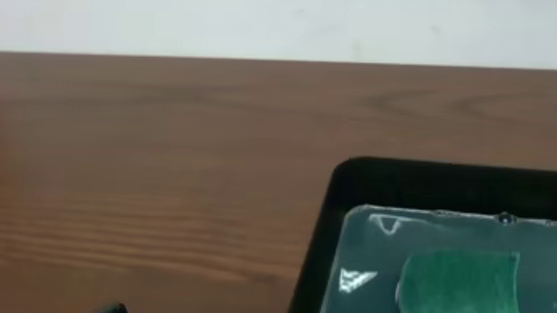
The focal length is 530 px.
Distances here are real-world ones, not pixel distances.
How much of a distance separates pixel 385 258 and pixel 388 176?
0.198 feet

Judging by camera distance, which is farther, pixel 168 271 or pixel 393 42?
pixel 393 42

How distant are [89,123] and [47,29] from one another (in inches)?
8.55

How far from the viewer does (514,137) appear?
44.5cm

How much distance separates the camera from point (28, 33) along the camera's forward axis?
68.9 cm

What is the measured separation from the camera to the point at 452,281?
0.270 m

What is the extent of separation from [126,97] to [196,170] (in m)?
0.173

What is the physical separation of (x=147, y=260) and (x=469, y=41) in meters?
0.409

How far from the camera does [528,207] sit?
341 millimetres

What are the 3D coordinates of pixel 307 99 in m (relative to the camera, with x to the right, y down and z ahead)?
(0.031, -0.059, 0.536)

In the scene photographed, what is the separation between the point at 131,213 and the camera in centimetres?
40.2

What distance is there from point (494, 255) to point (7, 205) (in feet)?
1.158

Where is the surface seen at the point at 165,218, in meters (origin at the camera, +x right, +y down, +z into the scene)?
(-0.079, 0.045, 0.394)

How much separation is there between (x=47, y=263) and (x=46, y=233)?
33mm

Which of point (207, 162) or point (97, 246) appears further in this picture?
point (207, 162)

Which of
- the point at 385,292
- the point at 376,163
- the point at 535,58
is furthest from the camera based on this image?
the point at 535,58

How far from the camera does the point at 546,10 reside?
0.522 m

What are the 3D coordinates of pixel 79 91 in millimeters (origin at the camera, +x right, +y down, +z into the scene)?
(-210, -71, 596)

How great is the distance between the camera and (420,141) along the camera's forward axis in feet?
1.486

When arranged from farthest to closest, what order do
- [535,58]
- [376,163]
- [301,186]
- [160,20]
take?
[160,20] → [535,58] → [301,186] → [376,163]

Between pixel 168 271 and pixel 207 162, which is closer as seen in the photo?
pixel 168 271

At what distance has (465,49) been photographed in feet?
1.855

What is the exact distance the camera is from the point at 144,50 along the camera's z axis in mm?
665
